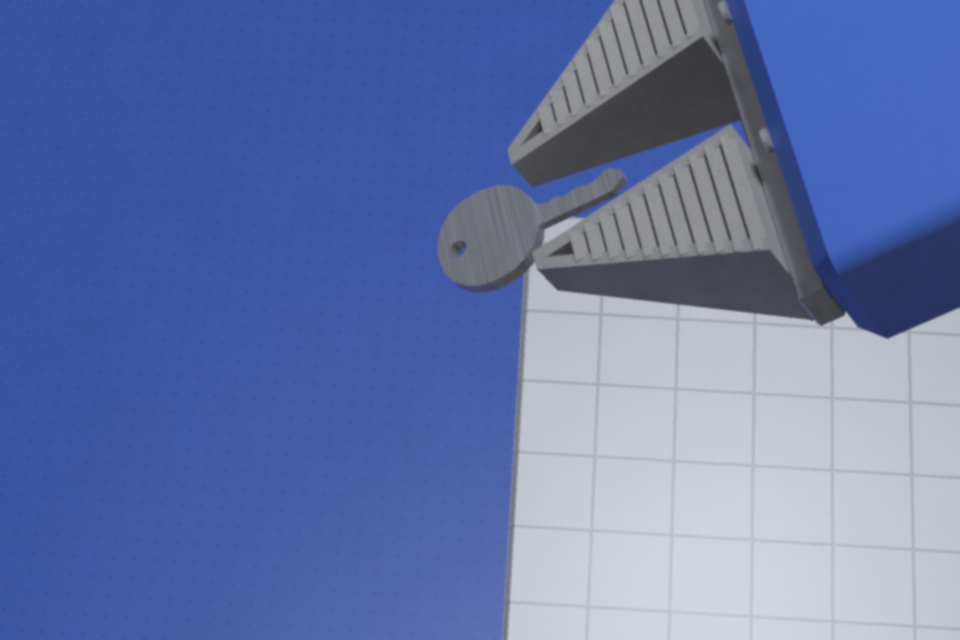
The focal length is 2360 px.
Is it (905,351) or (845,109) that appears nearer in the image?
(845,109)

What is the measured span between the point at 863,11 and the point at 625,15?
0.056 m

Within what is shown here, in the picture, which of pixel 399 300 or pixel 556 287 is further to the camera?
pixel 399 300

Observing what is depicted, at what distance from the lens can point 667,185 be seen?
0.464 m

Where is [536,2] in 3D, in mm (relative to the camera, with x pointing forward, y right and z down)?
(1714, 41, -231)

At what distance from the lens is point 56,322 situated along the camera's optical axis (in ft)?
5.248

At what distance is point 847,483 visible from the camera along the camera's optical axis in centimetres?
80.6

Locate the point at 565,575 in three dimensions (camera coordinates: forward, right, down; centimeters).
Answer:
(79.1, 2.9, 8.6)

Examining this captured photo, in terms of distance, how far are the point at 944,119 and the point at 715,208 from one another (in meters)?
0.047

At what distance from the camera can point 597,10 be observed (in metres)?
1.711

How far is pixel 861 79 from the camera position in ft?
1.468

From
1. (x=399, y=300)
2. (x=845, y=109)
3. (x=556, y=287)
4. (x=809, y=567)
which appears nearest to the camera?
(x=845, y=109)

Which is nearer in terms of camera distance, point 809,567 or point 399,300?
point 809,567

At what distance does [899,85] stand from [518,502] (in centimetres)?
38.1

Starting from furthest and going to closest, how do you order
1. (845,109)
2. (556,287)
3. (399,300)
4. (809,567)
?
(399,300), (809,567), (556,287), (845,109)

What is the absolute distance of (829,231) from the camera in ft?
1.428

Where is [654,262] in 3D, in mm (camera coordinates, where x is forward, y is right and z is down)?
(460, 34, -11)

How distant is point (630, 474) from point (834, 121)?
1.223 feet

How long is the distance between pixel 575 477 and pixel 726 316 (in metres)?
0.082

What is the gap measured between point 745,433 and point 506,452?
750 mm

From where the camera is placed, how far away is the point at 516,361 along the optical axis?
1.588 meters

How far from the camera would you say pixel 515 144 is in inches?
19.54

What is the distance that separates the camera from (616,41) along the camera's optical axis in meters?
0.488
